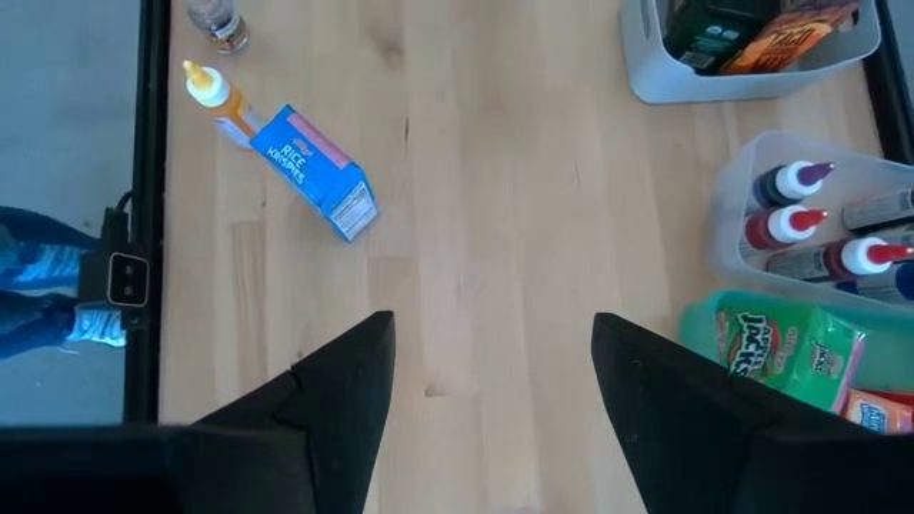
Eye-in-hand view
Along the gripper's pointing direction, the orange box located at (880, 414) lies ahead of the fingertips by 0.149 meters.
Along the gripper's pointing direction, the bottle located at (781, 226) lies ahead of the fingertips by 0.244 meters.
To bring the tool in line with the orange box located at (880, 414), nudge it right.
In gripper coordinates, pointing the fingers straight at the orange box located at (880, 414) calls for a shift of 0.266 meters right and 0.148 meters down.
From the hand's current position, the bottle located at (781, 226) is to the right.
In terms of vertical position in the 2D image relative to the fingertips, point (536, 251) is further up.
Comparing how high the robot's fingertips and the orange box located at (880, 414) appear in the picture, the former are higher.
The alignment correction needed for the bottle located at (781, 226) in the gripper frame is 0.241 meters right and 0.049 meters down.
